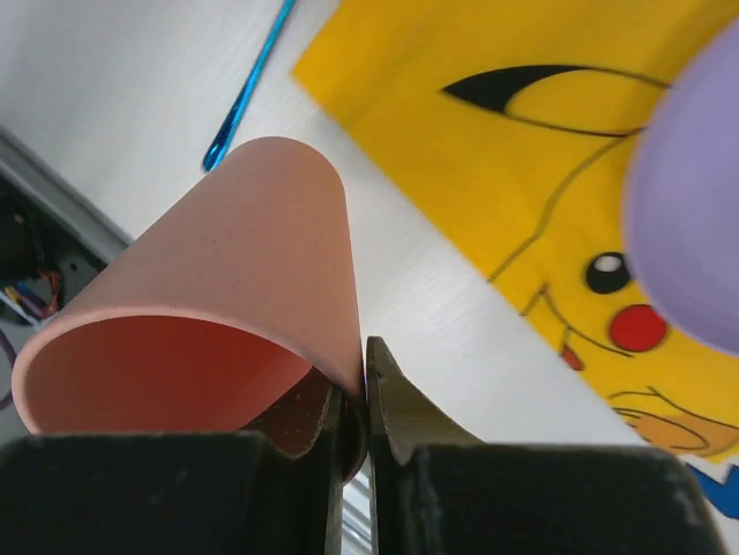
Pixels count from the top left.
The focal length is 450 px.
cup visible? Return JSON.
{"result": true}
